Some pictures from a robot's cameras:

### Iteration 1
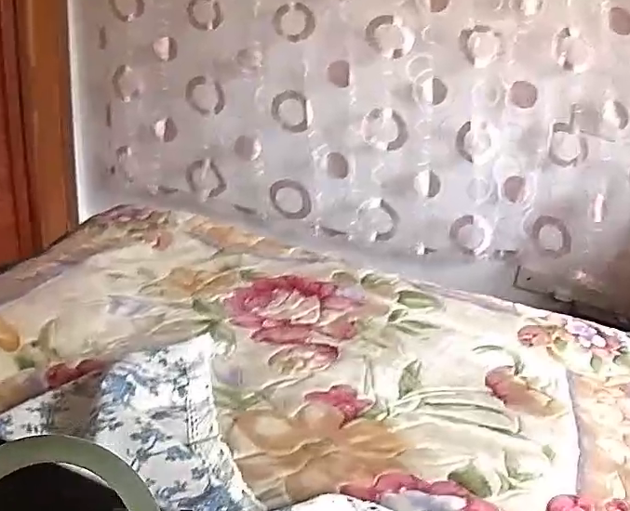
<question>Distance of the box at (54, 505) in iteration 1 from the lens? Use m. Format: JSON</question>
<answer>{"result_m": 0.22}</answer>

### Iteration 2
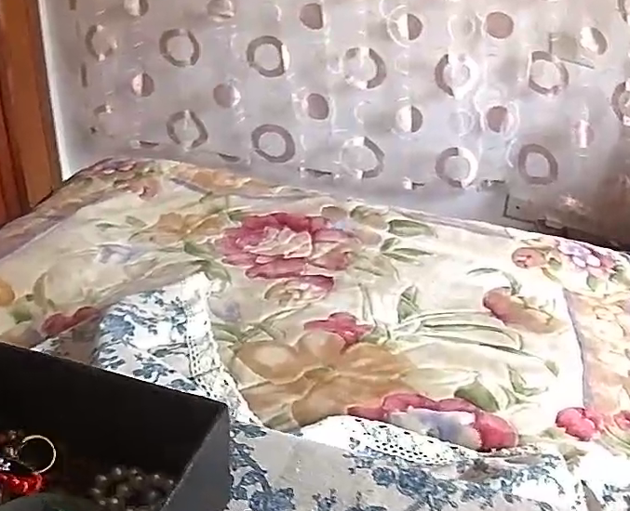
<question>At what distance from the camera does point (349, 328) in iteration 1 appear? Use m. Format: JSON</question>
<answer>{"result_m": 1.09}</answer>
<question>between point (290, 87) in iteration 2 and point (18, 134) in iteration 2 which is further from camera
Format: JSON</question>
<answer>{"result": "point (290, 87) in iteration 2"}</answer>

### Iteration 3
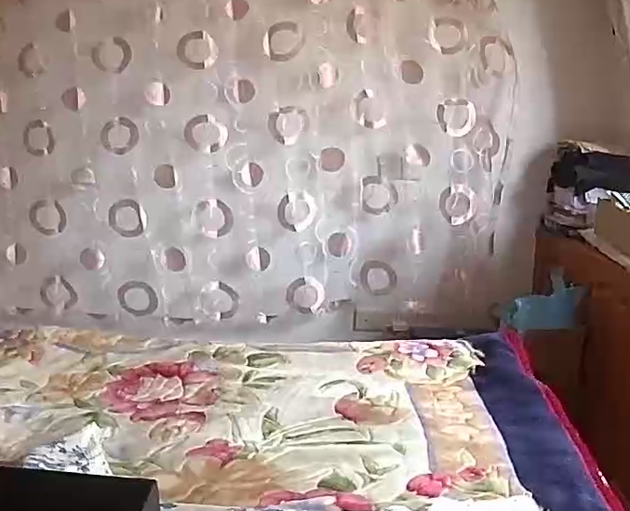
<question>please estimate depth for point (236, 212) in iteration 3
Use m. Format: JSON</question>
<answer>{"result_m": 2.17}</answer>
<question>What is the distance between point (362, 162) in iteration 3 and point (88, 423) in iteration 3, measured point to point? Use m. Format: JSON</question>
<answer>{"result_m": 1.45}</answer>
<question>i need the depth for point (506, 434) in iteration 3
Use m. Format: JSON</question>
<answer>{"result_m": 1.09}</answer>
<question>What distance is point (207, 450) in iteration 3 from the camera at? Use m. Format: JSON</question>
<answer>{"result_m": 0.97}</answer>
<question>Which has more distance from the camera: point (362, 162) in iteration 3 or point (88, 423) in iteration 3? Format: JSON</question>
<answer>{"result": "point (362, 162) in iteration 3"}</answer>
